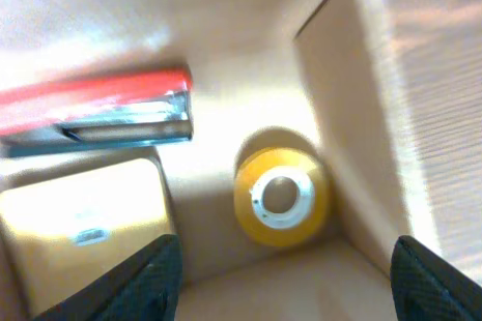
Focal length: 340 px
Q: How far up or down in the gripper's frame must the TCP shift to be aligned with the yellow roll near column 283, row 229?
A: down: 6.1 cm
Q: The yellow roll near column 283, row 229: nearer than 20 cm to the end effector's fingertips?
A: yes
